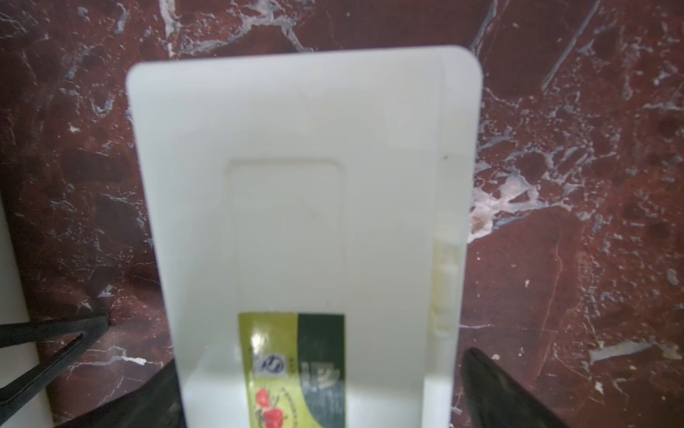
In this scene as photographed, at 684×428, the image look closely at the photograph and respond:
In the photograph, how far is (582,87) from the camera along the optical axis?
144 mm

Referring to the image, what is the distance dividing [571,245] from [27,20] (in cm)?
35.7

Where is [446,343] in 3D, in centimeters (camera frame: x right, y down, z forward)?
(3.0, 3.5, 7.8)

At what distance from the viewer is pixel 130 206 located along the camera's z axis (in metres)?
0.177

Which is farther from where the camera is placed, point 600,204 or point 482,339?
point 482,339

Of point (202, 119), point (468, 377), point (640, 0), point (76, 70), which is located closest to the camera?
point (202, 119)

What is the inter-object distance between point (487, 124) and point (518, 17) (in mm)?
50

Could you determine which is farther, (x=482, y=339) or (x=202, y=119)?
(x=482, y=339)

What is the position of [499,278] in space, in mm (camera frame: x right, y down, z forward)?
(97, 37, 169)

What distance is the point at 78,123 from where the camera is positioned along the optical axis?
167mm

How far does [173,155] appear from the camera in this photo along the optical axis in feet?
0.209

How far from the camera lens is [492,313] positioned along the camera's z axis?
0.571 feet

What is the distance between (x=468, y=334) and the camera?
17.9cm

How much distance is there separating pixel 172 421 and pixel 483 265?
6.58 inches

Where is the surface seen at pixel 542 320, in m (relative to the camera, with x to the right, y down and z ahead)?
(0.125, 0.062, 0.173)

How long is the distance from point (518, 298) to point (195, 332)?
0.591ft

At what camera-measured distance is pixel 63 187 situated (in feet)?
0.583

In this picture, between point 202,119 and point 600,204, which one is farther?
point 600,204

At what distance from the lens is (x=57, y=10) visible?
0.501ft

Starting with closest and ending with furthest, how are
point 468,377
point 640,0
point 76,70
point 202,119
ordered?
point 202,119, point 468,377, point 640,0, point 76,70

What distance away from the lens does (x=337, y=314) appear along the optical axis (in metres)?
0.073

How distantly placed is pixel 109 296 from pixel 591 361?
336 mm

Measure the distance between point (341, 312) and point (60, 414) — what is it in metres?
0.325
